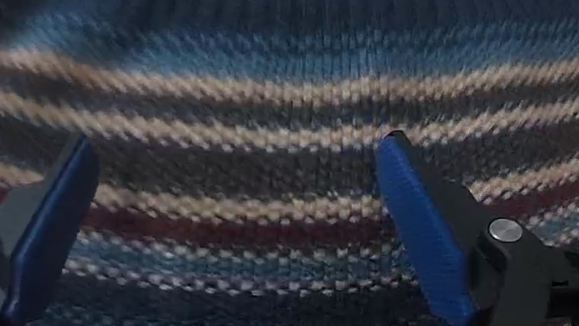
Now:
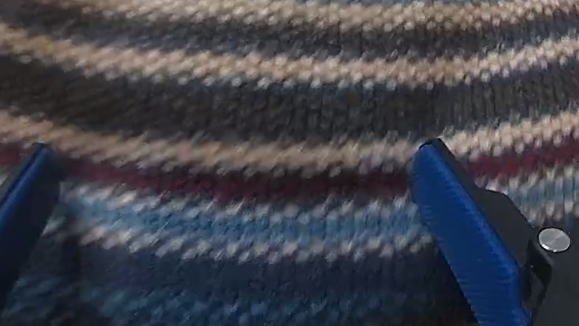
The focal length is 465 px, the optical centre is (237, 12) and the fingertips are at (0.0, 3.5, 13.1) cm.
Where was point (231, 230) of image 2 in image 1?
[201, 269]
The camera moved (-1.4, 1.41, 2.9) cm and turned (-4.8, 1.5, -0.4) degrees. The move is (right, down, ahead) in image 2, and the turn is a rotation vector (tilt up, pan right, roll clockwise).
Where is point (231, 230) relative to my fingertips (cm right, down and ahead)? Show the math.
Same point in image 1: (201, 269)
Lens distortion: too large to triangulate
Estimated depth ≈ 10.6 cm
Right of the camera ≈ -0.1 cm
Down from the camera ≈ 5.4 cm
From the fingertips = (right, down, depth) - fingertips = (-0.1, 5.4, 10.6) - (0.0, 3.5, 13.1) = (-0.1, 1.9, -2.5) cm
Is that point where the fingertips would close? maybe
